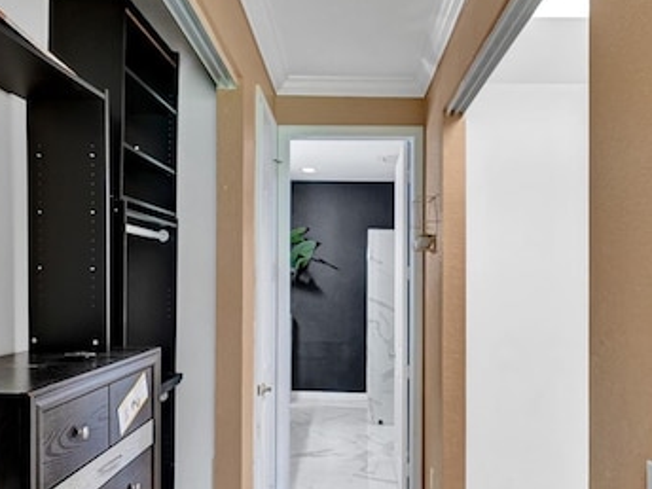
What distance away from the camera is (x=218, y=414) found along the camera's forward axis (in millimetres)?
2349

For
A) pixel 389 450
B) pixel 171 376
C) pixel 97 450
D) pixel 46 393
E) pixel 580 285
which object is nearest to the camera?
pixel 46 393

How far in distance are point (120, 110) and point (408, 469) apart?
8.93 feet

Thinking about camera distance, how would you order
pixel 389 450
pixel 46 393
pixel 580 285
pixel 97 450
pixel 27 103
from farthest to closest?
pixel 389 450
pixel 580 285
pixel 27 103
pixel 97 450
pixel 46 393

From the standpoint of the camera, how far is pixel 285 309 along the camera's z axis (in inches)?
137

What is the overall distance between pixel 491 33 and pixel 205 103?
1.30 m

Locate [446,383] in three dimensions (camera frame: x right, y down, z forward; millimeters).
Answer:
(617, 719, 2724)

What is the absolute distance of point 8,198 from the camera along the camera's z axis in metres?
1.59

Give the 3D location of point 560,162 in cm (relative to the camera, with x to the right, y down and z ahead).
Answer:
(142, -49, 331)

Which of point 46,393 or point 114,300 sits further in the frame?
point 114,300

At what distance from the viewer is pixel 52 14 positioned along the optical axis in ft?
6.39

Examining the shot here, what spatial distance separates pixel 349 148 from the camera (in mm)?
5093

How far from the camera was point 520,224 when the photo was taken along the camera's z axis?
331 cm

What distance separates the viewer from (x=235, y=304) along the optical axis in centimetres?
238

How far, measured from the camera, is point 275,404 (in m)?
3.39

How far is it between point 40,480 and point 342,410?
17.6 feet

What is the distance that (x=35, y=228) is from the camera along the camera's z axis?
64.0 inches

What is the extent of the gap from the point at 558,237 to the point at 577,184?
1.10 ft

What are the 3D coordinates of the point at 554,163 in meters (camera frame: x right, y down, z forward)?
(1.38, -0.48, 3.31)

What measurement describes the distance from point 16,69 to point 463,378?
7.55 feet

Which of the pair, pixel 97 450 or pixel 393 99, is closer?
pixel 97 450

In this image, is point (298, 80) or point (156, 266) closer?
point (156, 266)

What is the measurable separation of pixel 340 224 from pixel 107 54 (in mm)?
4845
